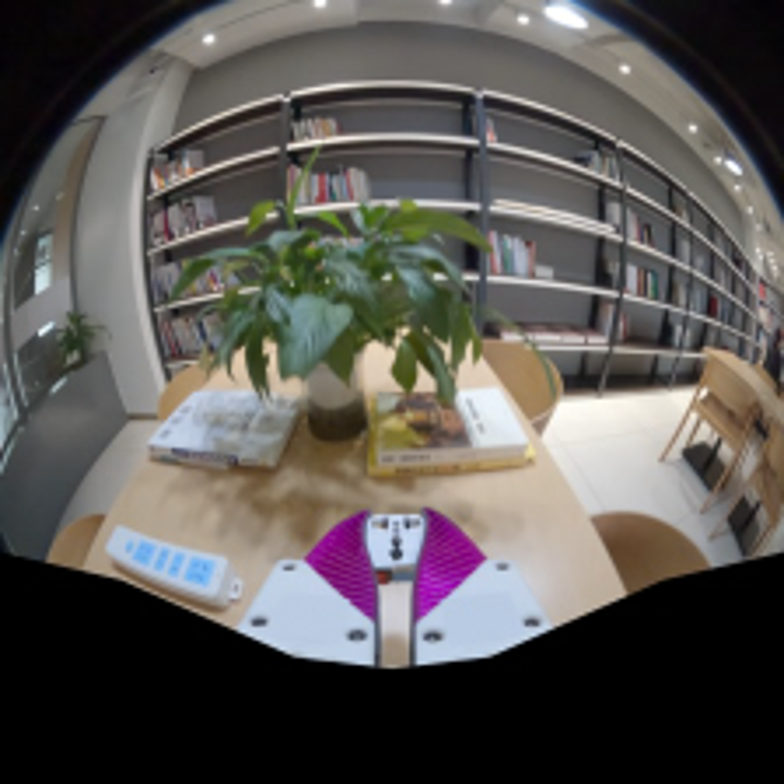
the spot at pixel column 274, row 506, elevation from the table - 0.0 inches
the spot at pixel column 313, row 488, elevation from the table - 0.0 inches
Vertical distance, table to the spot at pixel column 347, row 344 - 7.2 inches
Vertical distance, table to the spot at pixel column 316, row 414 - 1.8 inches
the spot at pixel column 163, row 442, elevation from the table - 1.3 inches
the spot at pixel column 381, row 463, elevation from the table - 0.9 inches
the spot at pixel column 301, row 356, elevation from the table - 8.0 inches
